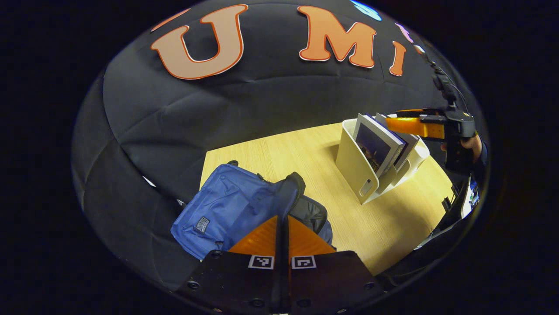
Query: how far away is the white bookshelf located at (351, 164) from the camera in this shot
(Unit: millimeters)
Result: 405 millimeters from the camera.
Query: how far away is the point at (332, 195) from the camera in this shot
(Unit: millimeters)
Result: 429 millimeters from the camera.
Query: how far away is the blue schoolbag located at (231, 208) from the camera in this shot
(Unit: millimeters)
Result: 325 millimeters from the camera.
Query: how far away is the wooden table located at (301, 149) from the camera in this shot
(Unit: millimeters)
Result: 602 millimeters from the camera.
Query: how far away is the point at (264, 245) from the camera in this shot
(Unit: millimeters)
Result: 87 millimeters from the camera.
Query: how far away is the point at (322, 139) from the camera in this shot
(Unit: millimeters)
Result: 631 millimeters from the camera.
